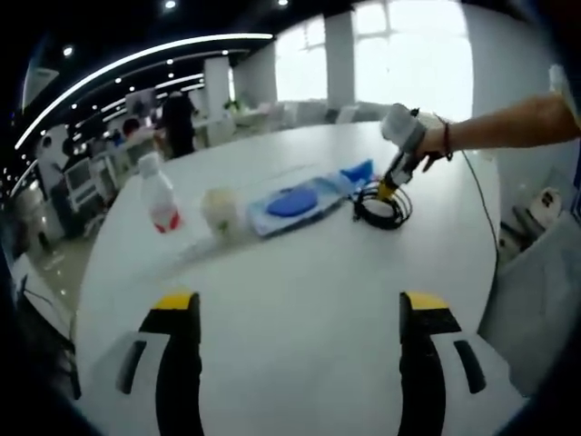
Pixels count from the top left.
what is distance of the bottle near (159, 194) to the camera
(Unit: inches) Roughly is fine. 8 in
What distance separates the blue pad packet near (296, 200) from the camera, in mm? 393 mm
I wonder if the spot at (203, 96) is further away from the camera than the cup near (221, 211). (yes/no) yes
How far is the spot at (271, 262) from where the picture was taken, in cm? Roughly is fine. 27 cm
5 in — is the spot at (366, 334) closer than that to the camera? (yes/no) no
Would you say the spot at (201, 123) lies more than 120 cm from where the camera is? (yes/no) yes
